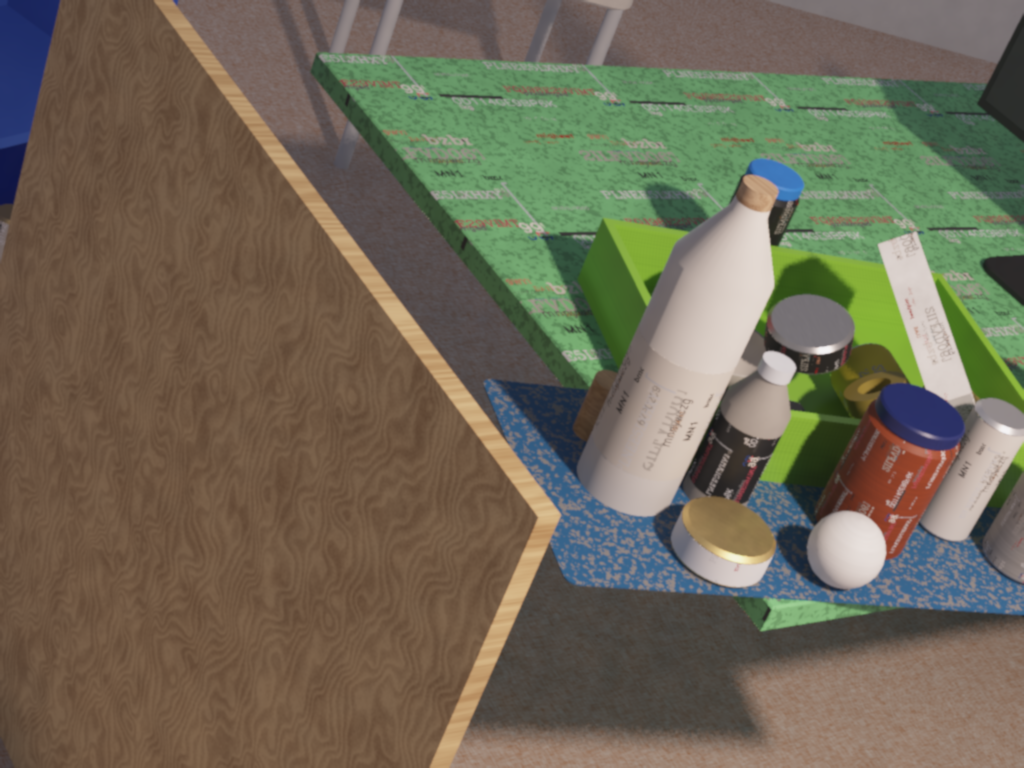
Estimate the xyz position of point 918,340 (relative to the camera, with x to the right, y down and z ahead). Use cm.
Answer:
(37.8, -4.0, 188.6)

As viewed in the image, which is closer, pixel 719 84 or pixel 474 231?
pixel 474 231

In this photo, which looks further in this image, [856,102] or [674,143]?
[856,102]

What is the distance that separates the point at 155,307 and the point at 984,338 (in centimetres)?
83.2

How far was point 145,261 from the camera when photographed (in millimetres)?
1948

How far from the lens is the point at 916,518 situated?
1.786 metres

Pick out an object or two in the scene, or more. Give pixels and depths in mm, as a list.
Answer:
- ball [846, 550]: 1712 mm
- can [810, 333]: 1942 mm

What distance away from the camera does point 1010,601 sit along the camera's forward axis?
1827 millimetres

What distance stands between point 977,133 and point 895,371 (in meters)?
0.878

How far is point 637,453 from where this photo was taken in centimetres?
170.7

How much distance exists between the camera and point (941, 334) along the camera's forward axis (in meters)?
1.881

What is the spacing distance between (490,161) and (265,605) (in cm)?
62.8

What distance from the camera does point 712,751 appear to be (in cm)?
271.9

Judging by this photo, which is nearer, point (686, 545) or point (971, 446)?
point (686, 545)

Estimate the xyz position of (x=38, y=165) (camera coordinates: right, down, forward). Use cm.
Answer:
(-50.2, -23.1, 215.0)

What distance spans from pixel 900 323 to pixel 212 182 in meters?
0.777

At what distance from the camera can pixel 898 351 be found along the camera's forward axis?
214.0 cm

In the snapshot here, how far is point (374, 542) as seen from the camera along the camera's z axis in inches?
64.06
